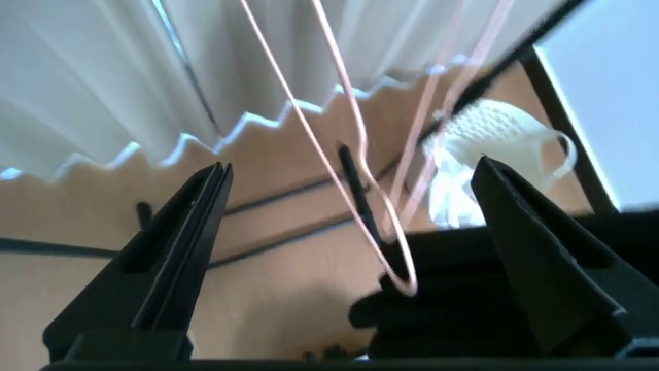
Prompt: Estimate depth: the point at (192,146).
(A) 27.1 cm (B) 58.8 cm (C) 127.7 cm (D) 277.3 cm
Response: C

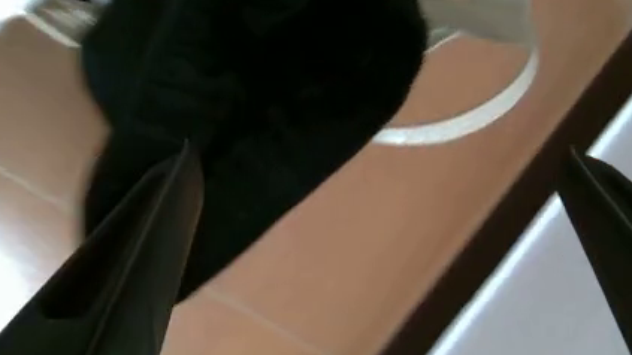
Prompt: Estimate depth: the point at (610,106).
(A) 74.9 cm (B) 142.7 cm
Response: A

